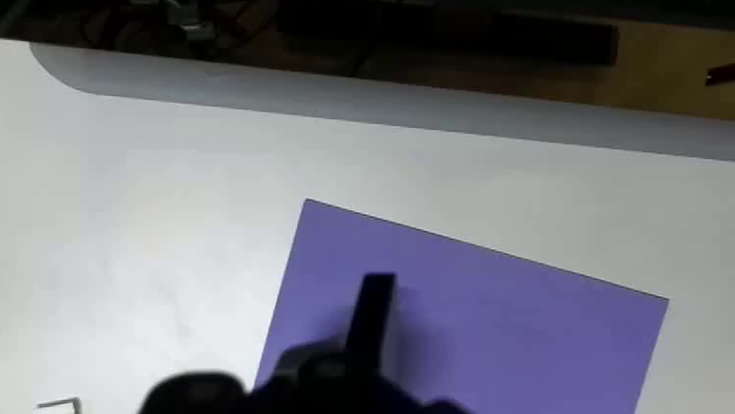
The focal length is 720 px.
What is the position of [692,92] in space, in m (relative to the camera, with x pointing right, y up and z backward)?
(0.714, 0.253, -1.506)

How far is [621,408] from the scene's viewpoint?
0.611m

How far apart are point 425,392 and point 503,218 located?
0.166 meters

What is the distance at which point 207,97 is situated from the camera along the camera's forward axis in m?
0.599

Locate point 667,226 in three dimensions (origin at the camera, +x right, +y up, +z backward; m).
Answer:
(0.257, -0.016, -0.589)

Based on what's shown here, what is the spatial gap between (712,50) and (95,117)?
1.339 metres

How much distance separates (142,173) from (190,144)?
4.5cm

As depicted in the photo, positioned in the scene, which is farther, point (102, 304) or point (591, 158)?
point (102, 304)

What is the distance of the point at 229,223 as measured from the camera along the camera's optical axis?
0.610 metres

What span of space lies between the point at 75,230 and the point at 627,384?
48.4 cm

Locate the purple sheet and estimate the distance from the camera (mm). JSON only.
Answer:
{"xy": [514, 309], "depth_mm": 605}

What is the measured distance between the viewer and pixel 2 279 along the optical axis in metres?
0.626

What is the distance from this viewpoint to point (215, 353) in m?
0.624

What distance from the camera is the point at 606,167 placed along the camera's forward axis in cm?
58.6

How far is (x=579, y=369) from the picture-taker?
60.9cm

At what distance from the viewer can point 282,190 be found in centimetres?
60.4
